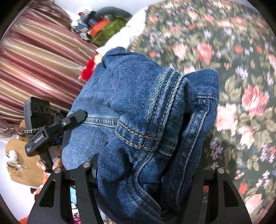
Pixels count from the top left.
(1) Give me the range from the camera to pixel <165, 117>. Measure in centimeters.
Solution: approx. 6.5 cm
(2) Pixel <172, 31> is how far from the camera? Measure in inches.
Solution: approx. 10.4 in
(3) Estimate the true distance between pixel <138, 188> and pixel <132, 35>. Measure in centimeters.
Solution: approx. 58.5 cm
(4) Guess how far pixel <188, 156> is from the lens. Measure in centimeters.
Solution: approx. 6.6 cm
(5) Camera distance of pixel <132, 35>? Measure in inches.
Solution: approx. 16.6 in
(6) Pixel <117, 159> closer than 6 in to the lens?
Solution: yes
